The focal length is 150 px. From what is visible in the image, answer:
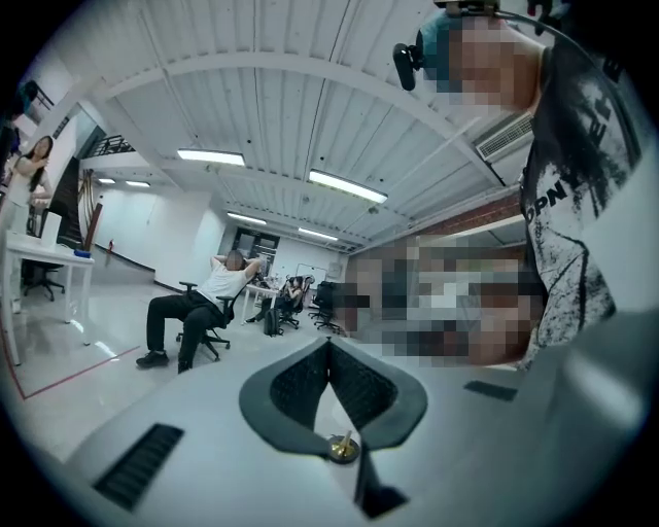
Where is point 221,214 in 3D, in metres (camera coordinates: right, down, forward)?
(-3.456, -1.590, 4.364)

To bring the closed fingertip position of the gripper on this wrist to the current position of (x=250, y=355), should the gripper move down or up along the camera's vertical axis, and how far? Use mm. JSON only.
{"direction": "down", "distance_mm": 1112}

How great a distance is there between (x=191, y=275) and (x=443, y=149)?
5802mm

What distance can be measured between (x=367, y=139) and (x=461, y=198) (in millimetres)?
1962

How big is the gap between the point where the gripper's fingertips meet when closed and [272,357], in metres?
2.188

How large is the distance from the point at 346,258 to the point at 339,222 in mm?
1417

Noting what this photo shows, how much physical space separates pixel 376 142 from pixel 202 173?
3747 mm

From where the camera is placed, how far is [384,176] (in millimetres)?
2256

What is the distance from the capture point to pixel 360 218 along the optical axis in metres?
3.934

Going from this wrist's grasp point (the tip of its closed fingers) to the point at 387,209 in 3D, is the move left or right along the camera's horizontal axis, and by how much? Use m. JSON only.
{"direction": "right", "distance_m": 1.300}

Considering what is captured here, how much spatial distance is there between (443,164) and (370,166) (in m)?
1.069

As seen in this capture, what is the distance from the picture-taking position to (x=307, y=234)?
16.337 ft

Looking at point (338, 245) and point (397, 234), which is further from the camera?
point (338, 245)

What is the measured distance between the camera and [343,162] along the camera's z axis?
2150 millimetres

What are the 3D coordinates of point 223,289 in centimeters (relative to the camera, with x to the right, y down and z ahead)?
(-110.4, 28.1, 145.8)

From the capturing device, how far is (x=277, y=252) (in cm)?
502.4

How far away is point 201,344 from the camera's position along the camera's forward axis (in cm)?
147.3

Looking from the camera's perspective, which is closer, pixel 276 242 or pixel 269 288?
pixel 269 288

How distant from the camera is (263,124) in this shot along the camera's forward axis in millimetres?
1586

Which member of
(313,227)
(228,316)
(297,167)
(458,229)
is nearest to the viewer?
(228,316)

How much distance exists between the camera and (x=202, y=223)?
3470 mm

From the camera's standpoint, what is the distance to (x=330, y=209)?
376.8cm

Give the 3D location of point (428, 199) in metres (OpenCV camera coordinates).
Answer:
(1.875, -1.198, 2.477)

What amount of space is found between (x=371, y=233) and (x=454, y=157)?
10.742ft

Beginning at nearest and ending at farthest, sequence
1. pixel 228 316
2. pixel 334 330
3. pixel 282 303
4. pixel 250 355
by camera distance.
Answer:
pixel 228 316 < pixel 250 355 < pixel 282 303 < pixel 334 330

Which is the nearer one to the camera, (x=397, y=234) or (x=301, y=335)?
(x=301, y=335)

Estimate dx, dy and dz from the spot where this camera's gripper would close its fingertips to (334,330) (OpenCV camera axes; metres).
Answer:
(0.140, 1.623, 3.544)
